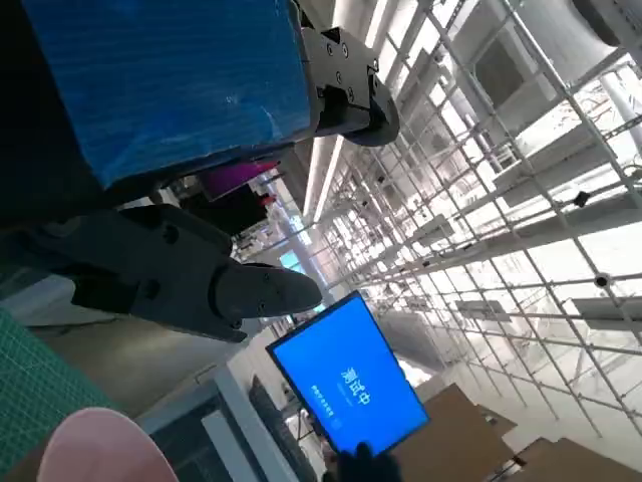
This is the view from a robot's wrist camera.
### From what you can see, is the monitor too wide to fit between fingers opened to 10 cm?
A. No
B. Yes
B

### Give the horizontal direction the pink bowl @ [96, 446] has to move in to be centred in the image.
A. right
B. left
A

### Would a person carrying the monitor over to the pink bowl @ [96, 446] have to move it toward the right or the left side of the photo?
A. right
B. left
B

### Judging by depth from the camera, is the monitor farther or closer than the pink bowl @ [96, 446]?
A. farther
B. closer
A

